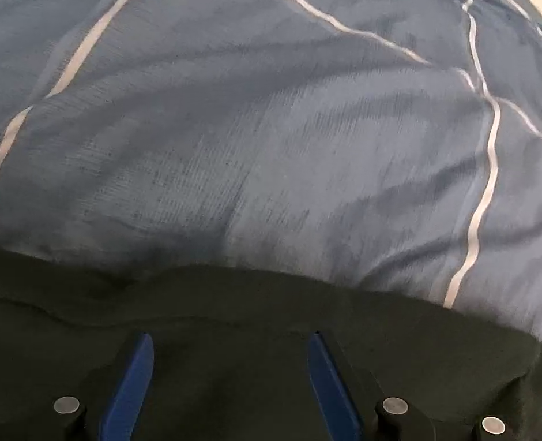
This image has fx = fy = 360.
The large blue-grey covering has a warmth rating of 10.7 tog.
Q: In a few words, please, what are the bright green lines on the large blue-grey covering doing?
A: The lines are pale cream, not green.
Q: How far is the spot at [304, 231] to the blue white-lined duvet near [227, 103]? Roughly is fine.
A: 9 cm
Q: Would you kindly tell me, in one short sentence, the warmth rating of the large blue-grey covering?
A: Its warmth rating is 10.7 tog.
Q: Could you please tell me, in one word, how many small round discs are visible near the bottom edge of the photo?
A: Three
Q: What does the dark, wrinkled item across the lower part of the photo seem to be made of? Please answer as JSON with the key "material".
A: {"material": "fabric"}
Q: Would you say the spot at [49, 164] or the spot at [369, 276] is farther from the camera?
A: the spot at [369, 276]
